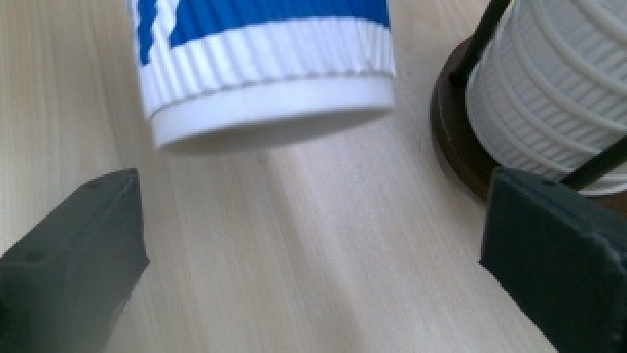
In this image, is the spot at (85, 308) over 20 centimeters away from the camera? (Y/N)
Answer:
N.
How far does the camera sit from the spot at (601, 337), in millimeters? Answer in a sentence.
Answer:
Looking through the camera, the spot at (601, 337) is about 73 millimeters away.
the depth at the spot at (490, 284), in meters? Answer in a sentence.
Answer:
The depth of the spot at (490, 284) is 0.18 meters.
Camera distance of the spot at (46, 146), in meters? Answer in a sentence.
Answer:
The estimated depth of the spot at (46, 146) from the camera is 0.20 meters.
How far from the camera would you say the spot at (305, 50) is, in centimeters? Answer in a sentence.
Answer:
The camera sees the spot at (305, 50) at a depth of 8 centimeters.
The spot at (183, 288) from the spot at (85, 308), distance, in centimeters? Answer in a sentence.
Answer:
The vector from the spot at (183, 288) to the spot at (85, 308) has a length of 11 centimeters.
